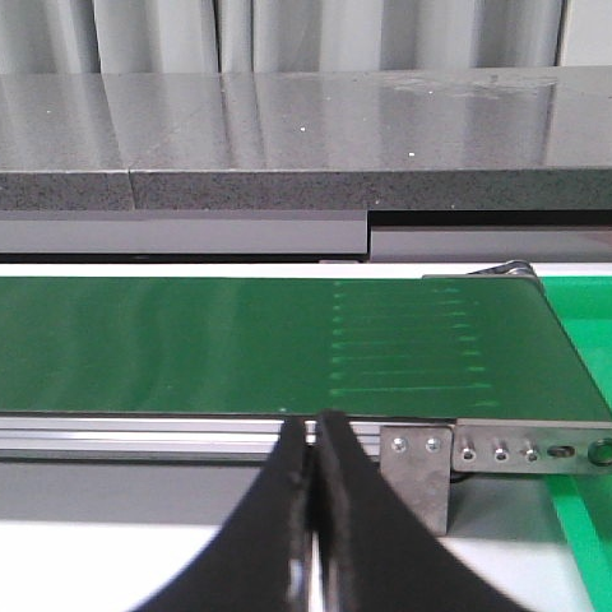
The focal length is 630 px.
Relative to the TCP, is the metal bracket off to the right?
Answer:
yep
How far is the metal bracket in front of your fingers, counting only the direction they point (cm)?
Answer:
about 15.4 cm
